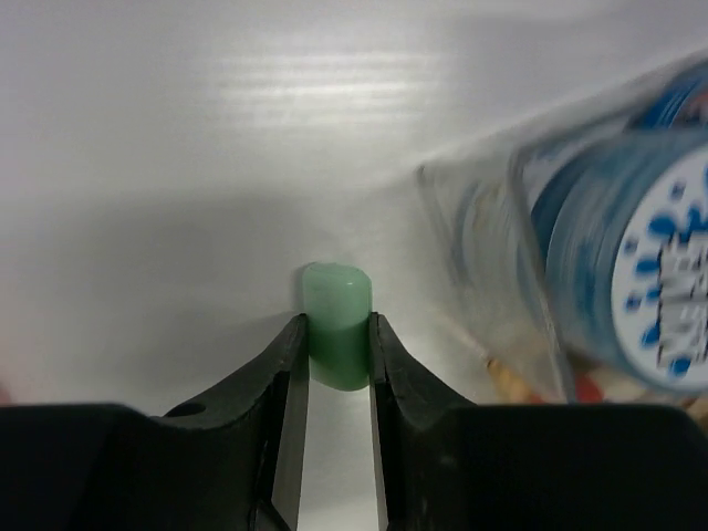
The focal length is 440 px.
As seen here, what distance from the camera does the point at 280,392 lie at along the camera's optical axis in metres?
0.088

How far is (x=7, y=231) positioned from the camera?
0.129m

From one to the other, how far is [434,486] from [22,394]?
0.150 metres

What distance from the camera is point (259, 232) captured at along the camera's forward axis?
146 mm

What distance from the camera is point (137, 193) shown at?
0.443ft

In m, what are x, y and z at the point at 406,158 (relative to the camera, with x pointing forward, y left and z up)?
(0.152, -0.018, 0.038)

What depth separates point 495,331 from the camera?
165 millimetres

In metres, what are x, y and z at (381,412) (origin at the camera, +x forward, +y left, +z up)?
(0.081, -0.005, -0.026)

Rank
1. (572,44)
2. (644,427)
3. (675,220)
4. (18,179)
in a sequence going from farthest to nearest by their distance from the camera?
(572,44) → (18,179) → (675,220) → (644,427)

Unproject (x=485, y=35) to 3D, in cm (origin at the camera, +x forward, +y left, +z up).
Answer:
(14.9, -4.4, 8.0)

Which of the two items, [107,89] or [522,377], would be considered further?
[522,377]

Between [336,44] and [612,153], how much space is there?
0.088 metres

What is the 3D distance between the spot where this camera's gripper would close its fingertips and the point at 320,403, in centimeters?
3.6

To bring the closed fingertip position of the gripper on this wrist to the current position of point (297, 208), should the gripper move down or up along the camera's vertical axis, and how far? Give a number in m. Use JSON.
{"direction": "up", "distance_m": 0.039}

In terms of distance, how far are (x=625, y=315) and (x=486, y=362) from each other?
84 mm

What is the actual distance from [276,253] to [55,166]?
0.070 metres

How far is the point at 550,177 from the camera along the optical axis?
0.111 metres

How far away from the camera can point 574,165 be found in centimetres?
10.7

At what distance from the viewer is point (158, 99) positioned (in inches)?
5.15

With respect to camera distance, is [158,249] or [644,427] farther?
[158,249]

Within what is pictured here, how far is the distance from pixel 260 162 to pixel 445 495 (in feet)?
0.396

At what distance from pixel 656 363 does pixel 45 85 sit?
0.178 metres

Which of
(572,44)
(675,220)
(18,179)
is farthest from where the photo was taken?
(572,44)

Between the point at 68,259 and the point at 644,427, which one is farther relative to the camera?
the point at 68,259

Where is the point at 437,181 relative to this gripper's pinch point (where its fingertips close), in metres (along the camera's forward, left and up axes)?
(0.005, -0.034, 0.050)

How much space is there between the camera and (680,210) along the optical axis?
0.096 metres

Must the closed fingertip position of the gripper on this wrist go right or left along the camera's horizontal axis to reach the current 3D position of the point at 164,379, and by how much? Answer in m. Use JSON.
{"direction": "left", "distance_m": 0.061}
